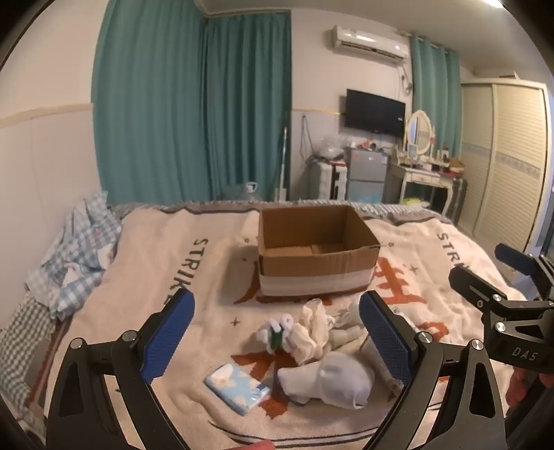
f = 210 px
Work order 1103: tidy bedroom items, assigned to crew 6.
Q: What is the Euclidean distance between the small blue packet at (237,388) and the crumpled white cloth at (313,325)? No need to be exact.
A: 14 centimeters
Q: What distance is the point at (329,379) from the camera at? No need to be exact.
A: 20 centimeters
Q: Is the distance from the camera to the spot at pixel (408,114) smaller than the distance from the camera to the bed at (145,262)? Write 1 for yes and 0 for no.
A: 0
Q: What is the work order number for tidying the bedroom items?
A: The work order number is 1103.
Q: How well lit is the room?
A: Brightly and evenly lit
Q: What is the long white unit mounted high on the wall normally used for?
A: It is an air conditioner, normally used to cool a room.
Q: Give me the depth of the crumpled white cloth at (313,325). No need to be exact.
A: 28 centimeters
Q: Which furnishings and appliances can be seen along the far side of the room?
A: Curtains, air conditioner, TV, small fridge, dressing table, wardrobe
